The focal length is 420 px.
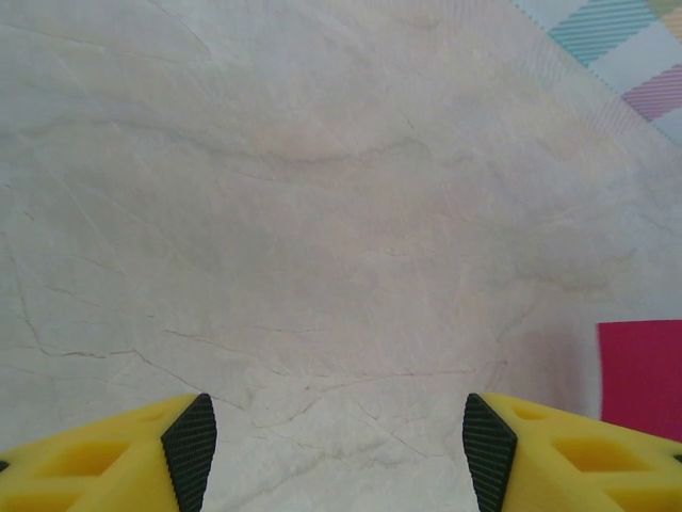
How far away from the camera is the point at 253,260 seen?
9.28 inches

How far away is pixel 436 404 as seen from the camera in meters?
0.277

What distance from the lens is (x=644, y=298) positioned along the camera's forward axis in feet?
1.545

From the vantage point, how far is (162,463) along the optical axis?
68mm

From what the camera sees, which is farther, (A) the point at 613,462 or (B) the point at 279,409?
(B) the point at 279,409

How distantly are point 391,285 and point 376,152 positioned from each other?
0.328 feet

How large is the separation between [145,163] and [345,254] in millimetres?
127

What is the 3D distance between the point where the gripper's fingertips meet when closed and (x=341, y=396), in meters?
0.157

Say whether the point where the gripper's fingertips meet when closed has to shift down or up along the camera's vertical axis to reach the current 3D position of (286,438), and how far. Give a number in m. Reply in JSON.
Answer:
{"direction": "down", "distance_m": 0.060}

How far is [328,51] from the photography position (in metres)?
0.310

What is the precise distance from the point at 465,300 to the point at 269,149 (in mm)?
180

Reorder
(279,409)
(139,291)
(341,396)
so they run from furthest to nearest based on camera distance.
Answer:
(341,396) > (279,409) > (139,291)

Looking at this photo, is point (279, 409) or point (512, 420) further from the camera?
point (279, 409)

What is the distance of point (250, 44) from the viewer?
27.4 cm

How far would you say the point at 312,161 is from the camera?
0.904 ft

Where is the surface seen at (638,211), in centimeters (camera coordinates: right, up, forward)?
(38.5, 5.8, 52.4)

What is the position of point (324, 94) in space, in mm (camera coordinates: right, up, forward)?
(-7, 115, 296)

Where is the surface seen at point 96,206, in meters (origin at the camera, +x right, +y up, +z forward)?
(-0.115, 0.025, 0.201)

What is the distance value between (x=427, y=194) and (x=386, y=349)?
12.9 cm

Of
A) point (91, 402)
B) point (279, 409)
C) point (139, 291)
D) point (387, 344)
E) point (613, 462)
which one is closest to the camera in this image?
point (613, 462)

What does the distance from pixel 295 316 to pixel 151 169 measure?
111mm

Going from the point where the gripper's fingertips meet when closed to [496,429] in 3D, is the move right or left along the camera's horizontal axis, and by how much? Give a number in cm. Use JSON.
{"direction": "right", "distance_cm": 2.9}

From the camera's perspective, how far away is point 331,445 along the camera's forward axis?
232 mm

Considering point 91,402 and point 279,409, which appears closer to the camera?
point 91,402

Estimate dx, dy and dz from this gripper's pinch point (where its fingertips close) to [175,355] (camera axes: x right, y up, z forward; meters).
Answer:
(-0.078, -0.012, 0.109)

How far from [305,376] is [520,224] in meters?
0.255

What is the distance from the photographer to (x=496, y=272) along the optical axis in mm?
344
